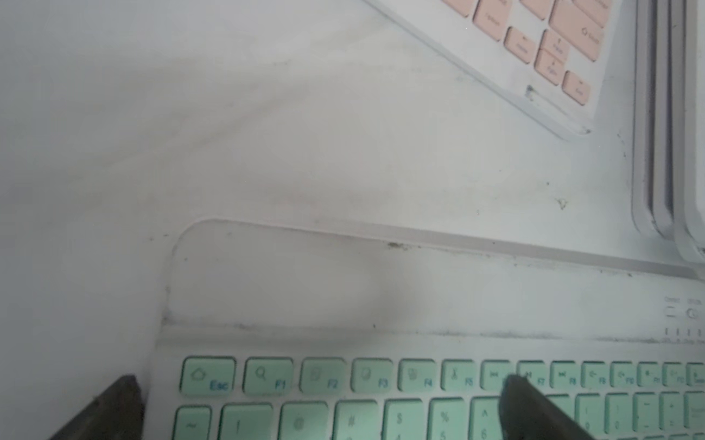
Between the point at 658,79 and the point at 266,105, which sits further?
the point at 658,79

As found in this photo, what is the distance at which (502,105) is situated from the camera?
14.6 centimetres

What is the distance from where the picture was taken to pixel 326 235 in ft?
0.378

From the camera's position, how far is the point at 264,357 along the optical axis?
4.16 inches

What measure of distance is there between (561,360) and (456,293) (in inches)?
2.14

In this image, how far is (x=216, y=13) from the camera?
102 mm

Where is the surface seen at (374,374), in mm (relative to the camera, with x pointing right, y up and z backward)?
(6, -45, -120)

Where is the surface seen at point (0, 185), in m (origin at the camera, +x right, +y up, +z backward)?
(-0.086, 0.008, -0.082)

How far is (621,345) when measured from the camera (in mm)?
166

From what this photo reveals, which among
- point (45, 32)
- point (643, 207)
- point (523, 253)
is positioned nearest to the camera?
point (45, 32)

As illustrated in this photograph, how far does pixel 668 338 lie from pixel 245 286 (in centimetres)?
19.1

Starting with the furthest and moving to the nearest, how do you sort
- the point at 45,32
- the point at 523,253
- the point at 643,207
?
the point at 643,207 → the point at 523,253 → the point at 45,32

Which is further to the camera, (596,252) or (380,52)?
(596,252)

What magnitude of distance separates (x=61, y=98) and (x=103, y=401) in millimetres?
70

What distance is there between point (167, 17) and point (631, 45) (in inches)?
8.05

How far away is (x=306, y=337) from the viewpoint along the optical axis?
0.111m

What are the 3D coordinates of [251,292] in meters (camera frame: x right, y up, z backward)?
(-0.030, -0.019, -0.105)

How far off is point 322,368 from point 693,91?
18.3 cm

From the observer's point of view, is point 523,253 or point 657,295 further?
point 657,295

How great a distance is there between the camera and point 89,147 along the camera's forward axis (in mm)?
89

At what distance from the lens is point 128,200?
9.3 cm

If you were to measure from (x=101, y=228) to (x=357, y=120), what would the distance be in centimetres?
8.1

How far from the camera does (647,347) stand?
6.82 inches
